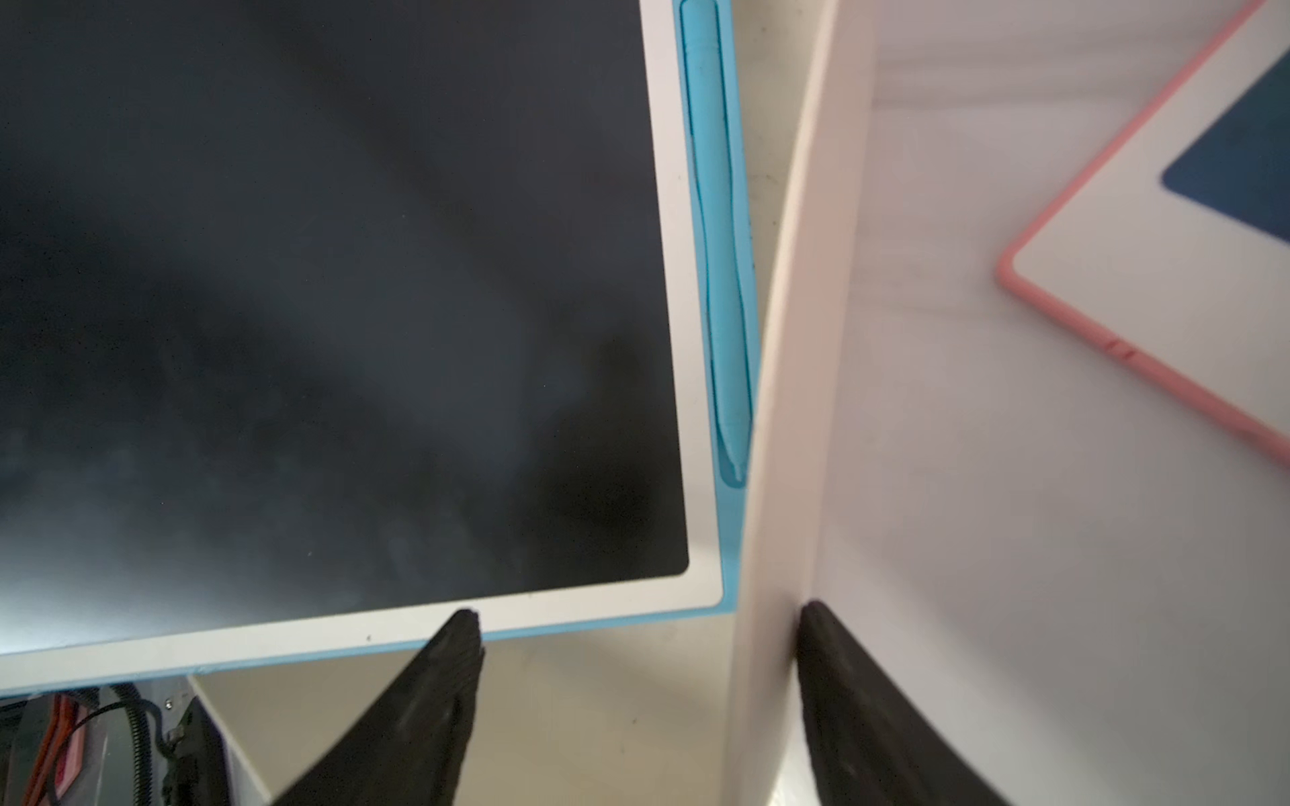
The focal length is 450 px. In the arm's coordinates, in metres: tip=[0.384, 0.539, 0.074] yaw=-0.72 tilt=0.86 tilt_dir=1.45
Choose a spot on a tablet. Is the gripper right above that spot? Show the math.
Tablet: at (1153, 258)
Spot straight below the gripper: (689, 616)
Gap right in the image ~ 0.099 m
Gap up in the image ~ 0.075 m
Image right, in the arm's axes = (cos(yaw), sin(yaw)) = (cos(-0.72), sin(-0.72)) = (0.752, -0.659)
Image up, in the arm's axes = (-sin(yaw), cos(yaw)) = (0.659, 0.752)
Move = gap right * image right + gap up * image up = 0.099 * (0.752, -0.659) + 0.075 * (0.659, 0.752) = (0.124, -0.009) m
Goal = tip + move = (0.384, 0.539) + (0.124, -0.009) = (0.508, 0.530) m
Length of the move = sqrt(0.124**2 + (-0.009)**2) = 0.124 m
Lined up (within 0.02 m)? 0.124 >= 0.02, so no
